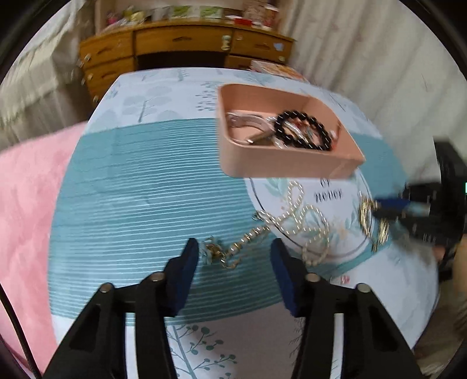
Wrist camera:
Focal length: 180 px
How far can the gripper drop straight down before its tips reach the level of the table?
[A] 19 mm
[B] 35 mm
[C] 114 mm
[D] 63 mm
[A] 19 mm
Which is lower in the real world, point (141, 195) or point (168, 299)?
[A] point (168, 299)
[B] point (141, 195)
[B] point (141, 195)
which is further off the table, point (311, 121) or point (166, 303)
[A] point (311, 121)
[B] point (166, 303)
[B] point (166, 303)
